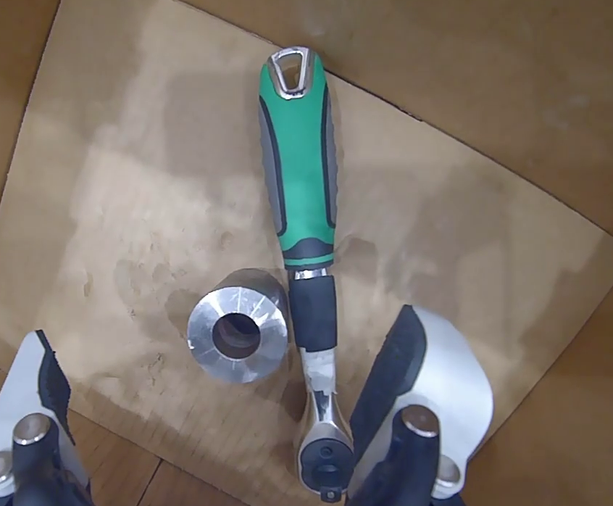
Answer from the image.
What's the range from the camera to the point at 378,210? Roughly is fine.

Approximately 17 centimetres.

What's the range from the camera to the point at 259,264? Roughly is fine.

Approximately 17 centimetres.

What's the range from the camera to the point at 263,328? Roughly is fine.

Approximately 13 centimetres.

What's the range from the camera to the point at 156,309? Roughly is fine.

Approximately 17 centimetres.

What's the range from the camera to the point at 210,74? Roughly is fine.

Approximately 16 centimetres.

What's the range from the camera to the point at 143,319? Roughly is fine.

Approximately 17 centimetres.

